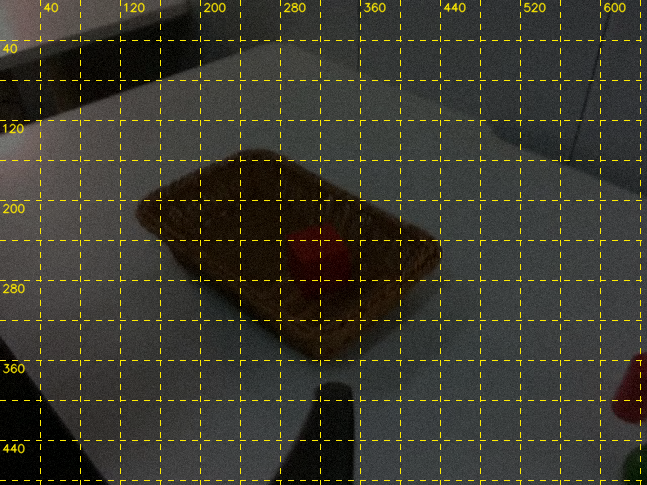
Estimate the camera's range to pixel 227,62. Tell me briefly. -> I'd say 111.3 centimetres.
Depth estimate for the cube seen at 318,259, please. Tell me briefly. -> 57.8 centimetres from the camera.
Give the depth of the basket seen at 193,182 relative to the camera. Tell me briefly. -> The depth is 69.7 centimetres.
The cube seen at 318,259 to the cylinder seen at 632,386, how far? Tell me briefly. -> The distance is about 28.1 centimetres.
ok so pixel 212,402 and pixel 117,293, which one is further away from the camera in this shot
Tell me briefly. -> Pixel 117,293, I'd say.
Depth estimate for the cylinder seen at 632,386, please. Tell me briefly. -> That's 48.7 centimetres.
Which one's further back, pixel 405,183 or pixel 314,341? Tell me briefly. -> pixel 405,183
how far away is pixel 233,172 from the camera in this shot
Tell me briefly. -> I'd say 73.2 centimetres.
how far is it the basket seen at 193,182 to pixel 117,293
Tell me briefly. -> Straight line: 15.1 centimetres.
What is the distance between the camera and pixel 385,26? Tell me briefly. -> The depth is 97.9 centimetres.
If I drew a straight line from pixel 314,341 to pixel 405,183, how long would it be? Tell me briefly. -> That's roughly 34.5 centimetres.
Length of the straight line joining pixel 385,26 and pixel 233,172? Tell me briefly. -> Around 41.6 centimetres, point to point.
